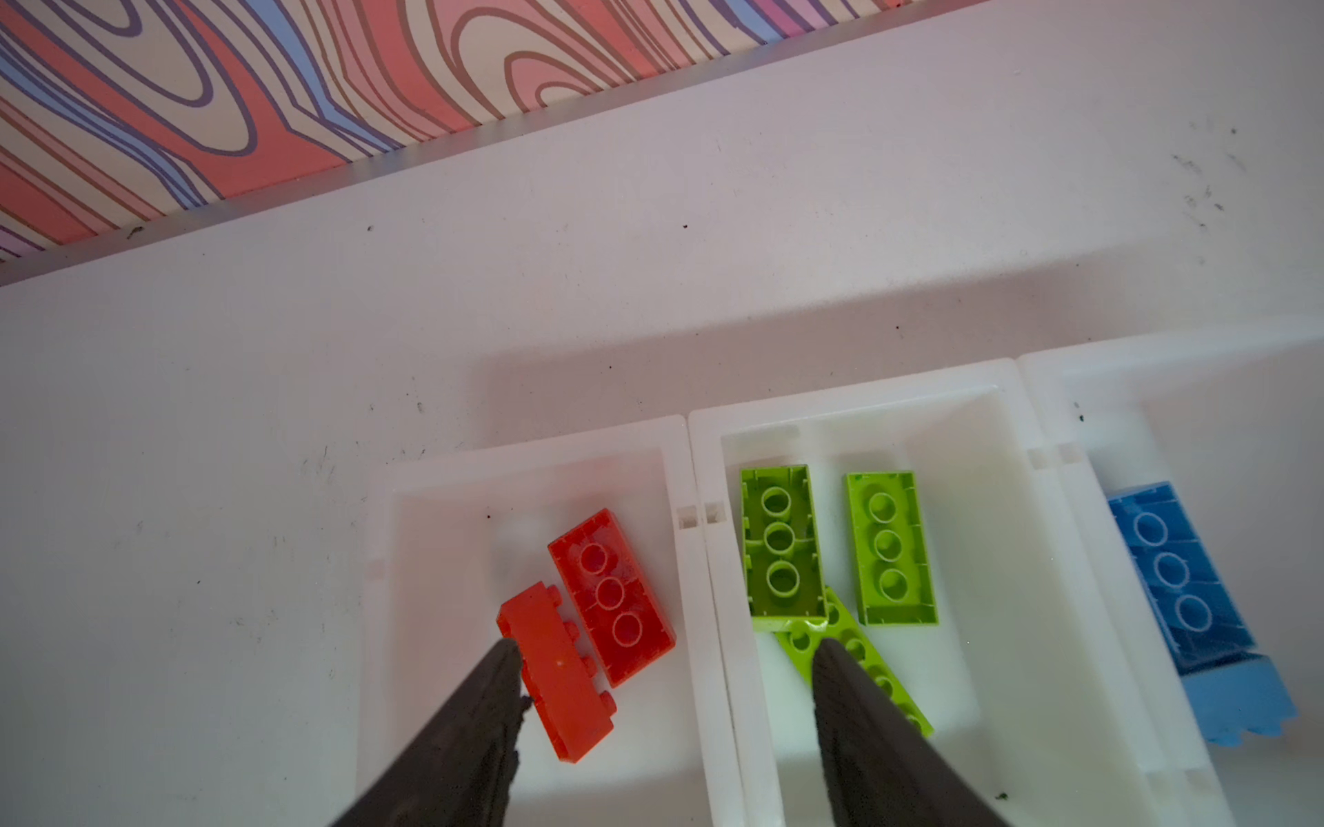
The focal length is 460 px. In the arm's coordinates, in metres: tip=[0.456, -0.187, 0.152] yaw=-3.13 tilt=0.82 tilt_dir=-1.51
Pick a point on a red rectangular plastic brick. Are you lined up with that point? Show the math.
Red rectangular plastic brick: pixel (632, 635)
Where the gripper would land if lowered vertically: (678, 628)
Gap right in the picture ≈ -0.021 m
Gap up in the picture ≈ -0.002 m
Picture right, in the arm's axes = (cos(yaw), sin(yaw)) = (cos(-3.13), sin(-3.13)) = (-1.000, -0.012)
Picture up, in the arm's axes = (-sin(yaw), cos(yaw)) = (0.012, -1.000)
Move = gap right × picture right + gap up × picture up = -0.021 × (-1.000, -0.012) + (-0.002) × (0.012, -1.000) = (0.021, 0.002) m
Goal = tip + move = (0.456, -0.187) + (0.021, 0.002) = (0.477, -0.185) m
Length of the move = √(0.021² + 0.002²) = 0.021 m
Lined up (within 0.02 m)? 0.021 ≥ 0.02, so no
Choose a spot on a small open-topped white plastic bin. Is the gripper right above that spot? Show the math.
Small open-topped white plastic bin: pixel (1041, 679)
Where the gripper would land if lowered vertically: (678, 628)
Gap right in the picture ≈ 0.129 m
Gap up in the picture ≈ -0.014 m
Picture right, in the arm's axes = (cos(yaw), sin(yaw)) = (cos(-3.13), sin(-3.13)) = (-1.000, -0.012)
Picture up, in the arm's axes = (-sin(yaw), cos(yaw)) = (0.012, -1.000)
Move = gap right × picture right + gap up × picture up = 0.129 × (-1.000, -0.012) + (-0.014) × (0.012, -1.000) = (-0.129, 0.012) m
Goal = tip + move = (0.456, -0.187) + (-0.129, 0.012) = (0.327, -0.175) m
Length of the move = √((-0.129)² + 0.012²) = 0.130 m
Lined up (within 0.02 m)? 0.130 ≥ 0.02, so no
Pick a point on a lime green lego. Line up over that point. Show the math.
Lime green lego: pixel (894, 584)
Where the gripper would land if lowered vertically: (678, 628)
Gap right in the picture ≈ 0.099 m
Gap up in the picture ≈ 0.016 m
Picture right, in the arm's axes = (cos(yaw), sin(yaw)) = (cos(-3.13), sin(-3.13)) = (-1.000, -0.012)
Picture up, in the arm's axes = (-sin(yaw), cos(yaw)) = (0.012, -1.000)
Move = gap right × picture right + gap up × picture up = 0.099 × (-1.000, -0.012) + 0.016 × (0.012, -1.000) = (-0.099, -0.017) m
Goal = tip + move = (0.456, -0.187) + (-0.099, -0.017) = (0.357, -0.204) m
Length of the move = √((-0.099)² + (-0.017)²) = 0.100 m
Lined up before moving (within 0.02 m)? 0.100 ≥ 0.02, so no
